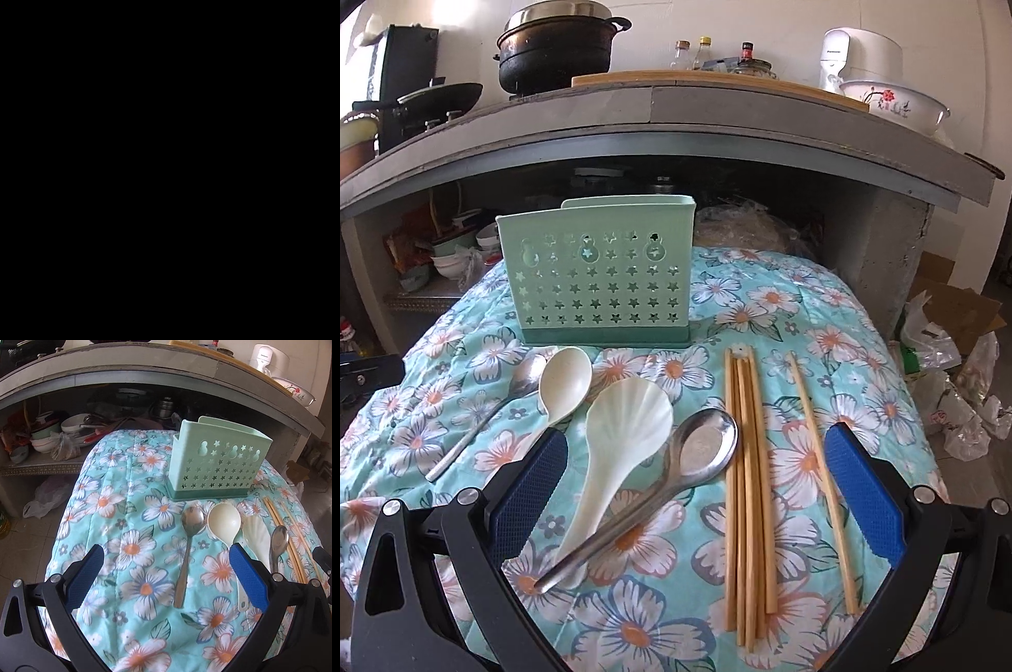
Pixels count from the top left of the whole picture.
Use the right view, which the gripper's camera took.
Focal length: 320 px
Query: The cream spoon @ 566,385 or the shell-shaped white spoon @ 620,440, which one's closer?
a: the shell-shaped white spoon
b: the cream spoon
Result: a
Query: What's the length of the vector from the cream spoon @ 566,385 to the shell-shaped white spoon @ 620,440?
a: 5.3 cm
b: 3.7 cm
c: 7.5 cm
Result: c
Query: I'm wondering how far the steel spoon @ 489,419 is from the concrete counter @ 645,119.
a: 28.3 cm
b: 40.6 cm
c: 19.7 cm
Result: b
